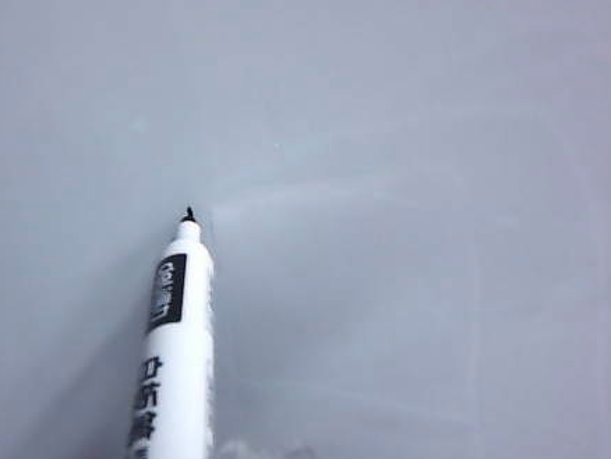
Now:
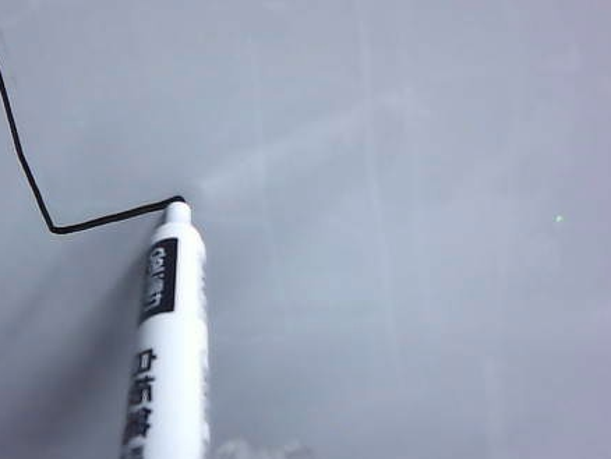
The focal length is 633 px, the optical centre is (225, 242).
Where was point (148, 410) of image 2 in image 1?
on the gripper
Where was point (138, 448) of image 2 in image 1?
on the gripper
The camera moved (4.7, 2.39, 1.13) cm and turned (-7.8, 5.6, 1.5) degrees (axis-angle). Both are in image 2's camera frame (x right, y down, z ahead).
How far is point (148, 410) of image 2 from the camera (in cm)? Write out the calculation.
Match in image 1: it moves with the camera, so can't triangulate
Depth ~ 10.5 cm
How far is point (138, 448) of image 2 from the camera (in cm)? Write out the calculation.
Match in image 1: it moves with the camera, so can't triangulate
Depth ~ 9.8 cm
